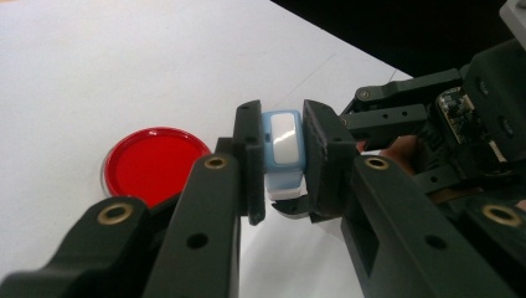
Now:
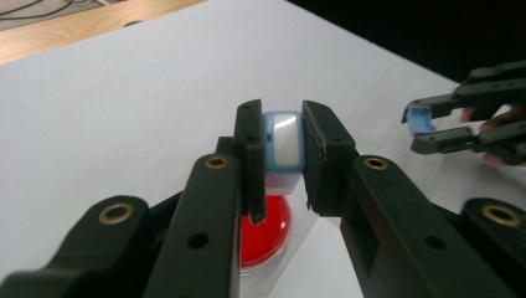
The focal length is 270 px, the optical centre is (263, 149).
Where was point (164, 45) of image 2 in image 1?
[108, 15]
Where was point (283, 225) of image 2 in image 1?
hidden
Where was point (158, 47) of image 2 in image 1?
[100, 16]
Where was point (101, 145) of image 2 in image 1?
[24, 102]
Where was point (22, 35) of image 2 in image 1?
out of view
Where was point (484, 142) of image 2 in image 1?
moved
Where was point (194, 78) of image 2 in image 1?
[136, 48]
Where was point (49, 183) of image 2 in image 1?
out of view
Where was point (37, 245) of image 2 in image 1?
out of view
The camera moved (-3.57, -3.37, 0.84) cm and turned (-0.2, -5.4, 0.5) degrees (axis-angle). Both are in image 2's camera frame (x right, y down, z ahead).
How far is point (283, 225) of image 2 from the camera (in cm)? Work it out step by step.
Same point in image 1: hidden, so can't triangulate
Depth ≈ 19.7 cm
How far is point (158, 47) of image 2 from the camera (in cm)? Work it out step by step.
Same point in image 1: (100, 16)
Lens distortion: small
Without the rotation = (100, 16) rotated by (0.2, 5.4, -0.5) degrees = (132, 23)
Disparity in x = 132 − 158 = -26 px
Pixels from centre = 132 − 263 = -131 px
Depth = (focal length × move right − pixels from centre × move ahead) ÷ disparity = (270 × (-3.57) − (-131) × 0.84) ÷ (-26) = (-963.9 − (-110.04)) ÷ (-26) = -853.86 ÷ (-26) = 32.8 cm
